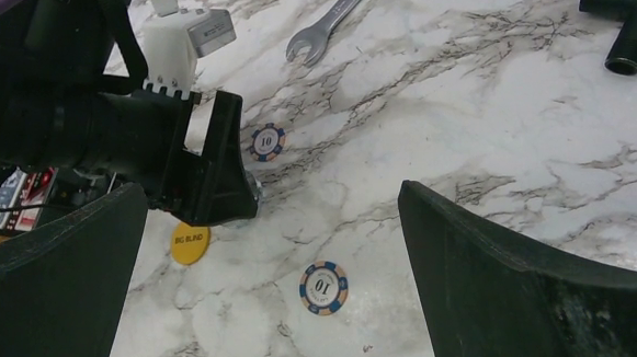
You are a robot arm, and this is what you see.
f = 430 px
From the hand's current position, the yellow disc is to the left.
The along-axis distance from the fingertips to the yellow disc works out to 11.1 cm.
